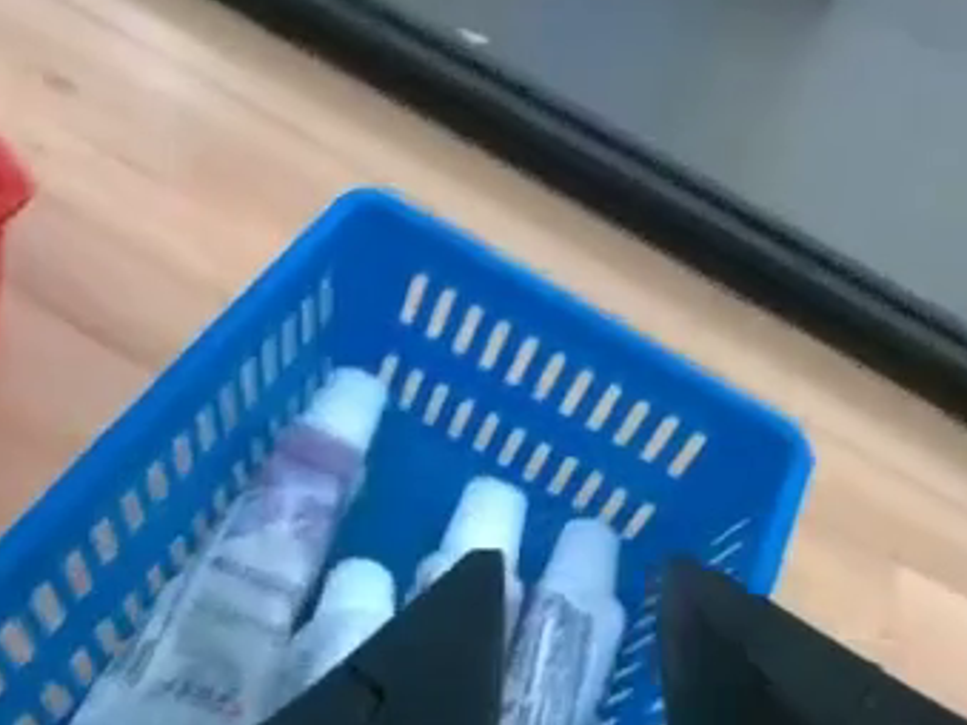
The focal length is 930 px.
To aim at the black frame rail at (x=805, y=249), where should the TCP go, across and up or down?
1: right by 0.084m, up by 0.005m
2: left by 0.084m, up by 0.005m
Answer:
1
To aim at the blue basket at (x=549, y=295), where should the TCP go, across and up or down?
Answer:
Left by 0.004m, up by 0.014m.
